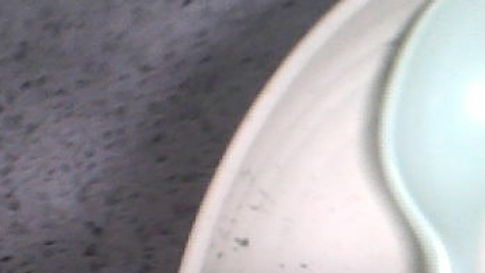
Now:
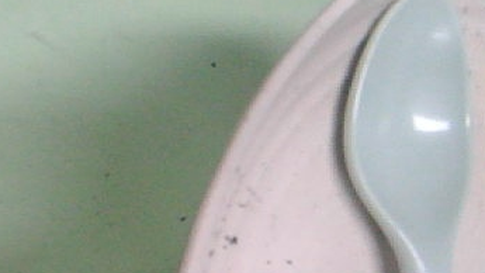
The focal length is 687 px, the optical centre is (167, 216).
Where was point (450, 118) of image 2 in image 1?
moved
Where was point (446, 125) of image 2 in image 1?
moved
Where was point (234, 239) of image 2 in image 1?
moved
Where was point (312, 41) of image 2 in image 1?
moved
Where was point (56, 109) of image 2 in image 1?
out of view
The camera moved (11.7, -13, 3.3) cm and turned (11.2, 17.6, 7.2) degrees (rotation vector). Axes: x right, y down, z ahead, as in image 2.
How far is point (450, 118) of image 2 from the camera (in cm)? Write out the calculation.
Same point in image 1: it moved, so can't triangulate
Depth ≈ 16.3 cm
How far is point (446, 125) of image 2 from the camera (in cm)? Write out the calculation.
Same point in image 1: it moved, so can't triangulate
Depth ≈ 16.4 cm
